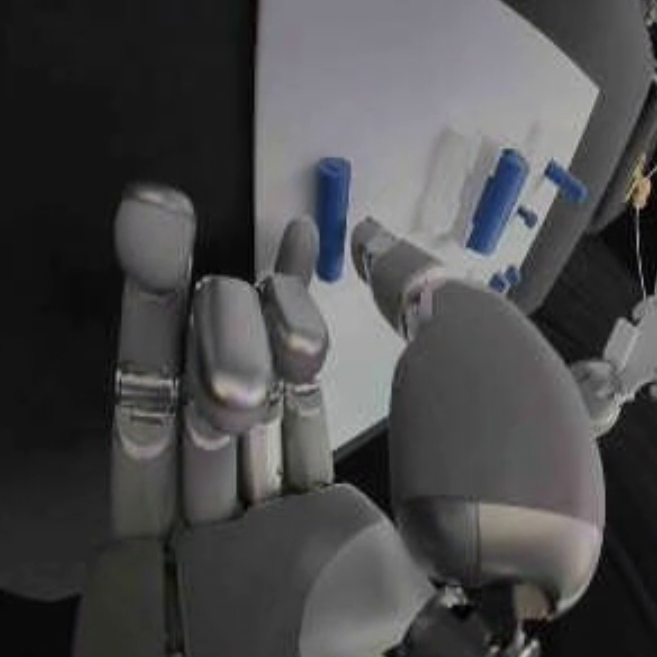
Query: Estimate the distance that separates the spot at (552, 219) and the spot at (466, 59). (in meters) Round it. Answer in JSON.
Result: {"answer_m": 0.34}
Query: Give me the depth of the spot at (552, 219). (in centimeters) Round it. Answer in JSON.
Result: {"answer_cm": 36}
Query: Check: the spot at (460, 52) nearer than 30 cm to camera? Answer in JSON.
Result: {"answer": true}
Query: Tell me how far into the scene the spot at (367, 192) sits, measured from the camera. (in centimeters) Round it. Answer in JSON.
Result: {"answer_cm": 15}
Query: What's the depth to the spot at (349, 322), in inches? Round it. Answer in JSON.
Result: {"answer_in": 8}
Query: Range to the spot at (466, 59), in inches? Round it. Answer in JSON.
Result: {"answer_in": 5}
